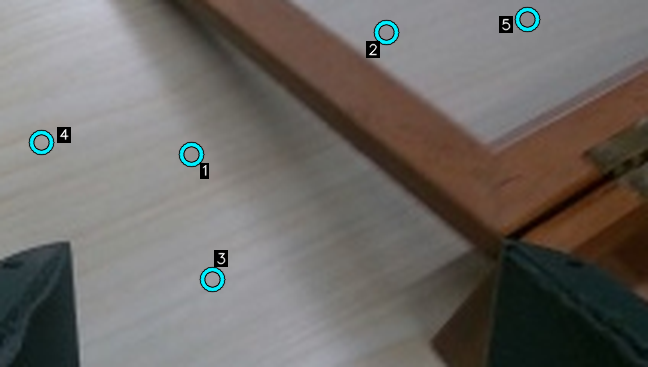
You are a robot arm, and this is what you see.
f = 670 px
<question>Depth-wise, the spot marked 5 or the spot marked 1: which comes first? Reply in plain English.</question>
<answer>The spot marked 1 is nearer the lens.</answer>
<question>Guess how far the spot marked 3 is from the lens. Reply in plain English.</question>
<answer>6.7 inches from the camera.</answer>
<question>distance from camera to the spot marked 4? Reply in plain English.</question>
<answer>It's roughly 7.3 inches from the lens.</answer>
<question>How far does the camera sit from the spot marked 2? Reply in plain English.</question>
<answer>Looks like 9.5 inches.</answer>
